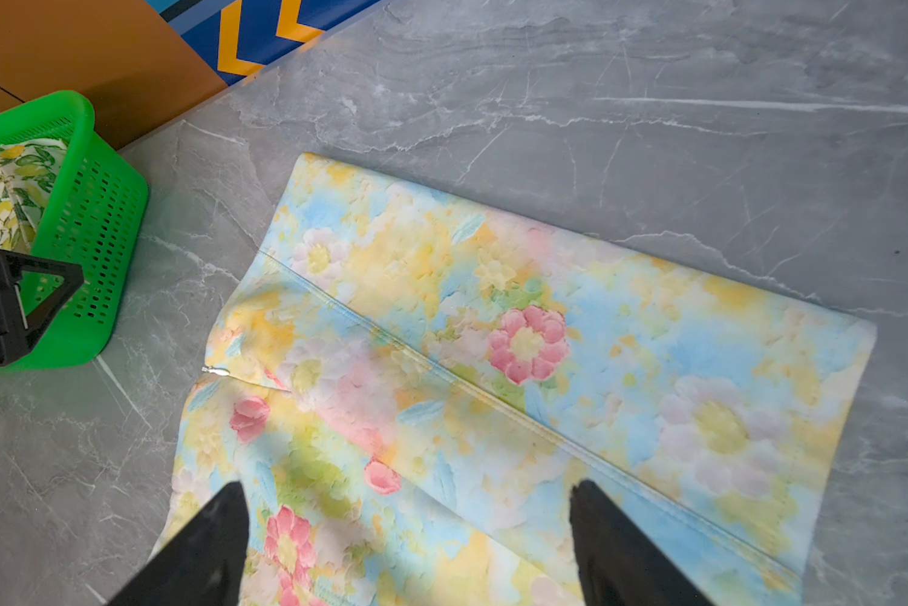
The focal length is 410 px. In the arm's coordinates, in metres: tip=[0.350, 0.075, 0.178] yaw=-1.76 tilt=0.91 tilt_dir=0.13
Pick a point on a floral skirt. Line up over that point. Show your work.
Floral skirt: at (455, 358)
Going straight down, the gripper lands at: (509, 468)
Error right in the image ≈ -0.030 m
Error up in the image ≈ 0.061 m
Image right, in the arm's axes = (cos(yaw), sin(yaw)) = (cos(-1.76), sin(-1.76)) = (-0.188, -0.982)
Image up, in the arm's axes = (-sin(yaw), cos(yaw)) = (0.982, -0.188)
Move = error right × image right + error up × image up = -0.030 × (-0.188, -0.982) + 0.061 × (0.982, -0.188) = (0.066, 0.018) m
New position = tip + move = (0.350, 0.075) + (0.066, 0.018) = (0.416, 0.093) m
Length of the move = √(0.066² + 0.018²) = 0.068 m
Lined up already (within 0.02 m)? 0.068 ≥ 0.02, so no
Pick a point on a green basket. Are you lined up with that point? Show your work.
Green basket: at (92, 216)
Going straight down, the gripper lands at: (509, 468)
Error right in the image ≈ -0.356 m
Error up in the image ≈ 0.199 m
Image right, in the arm's axes = (cos(yaw), sin(yaw)) = (cos(-1.76), sin(-1.76)) = (-0.188, -0.982)
Image up, in the arm's axes = (-sin(yaw), cos(yaw)) = (0.982, -0.188)
Move = error right × image right + error up × image up = -0.356 × (-0.188, -0.982) + 0.199 × (0.982, -0.188) = (0.262, 0.312) m
New position = tip + move = (0.350, 0.075) + (0.262, 0.312) = (0.612, 0.387) m
Length of the move = √(0.262² + 0.312²) = 0.407 m
Lined up (within 0.02 m)? 0.407 ≥ 0.02, so no
